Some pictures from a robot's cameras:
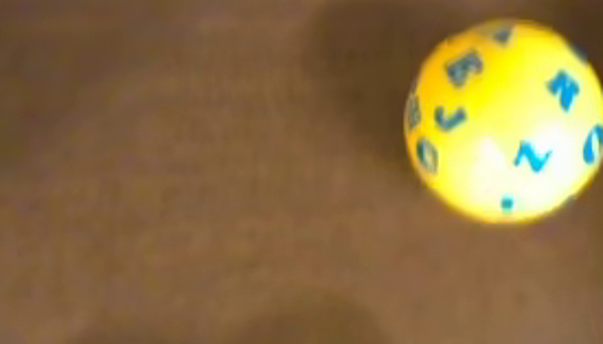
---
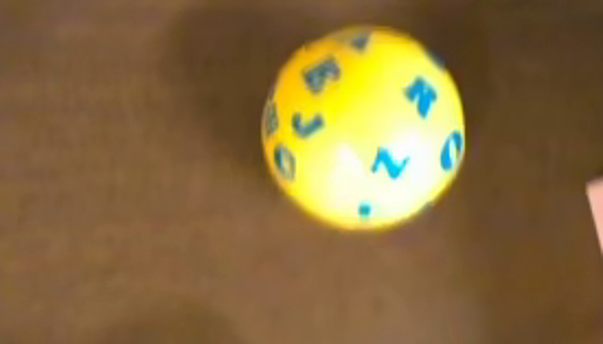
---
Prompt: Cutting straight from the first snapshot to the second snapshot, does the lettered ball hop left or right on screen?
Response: left

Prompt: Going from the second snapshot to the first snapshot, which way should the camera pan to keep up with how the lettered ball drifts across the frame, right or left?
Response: right

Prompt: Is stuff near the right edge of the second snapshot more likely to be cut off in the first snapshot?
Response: yes

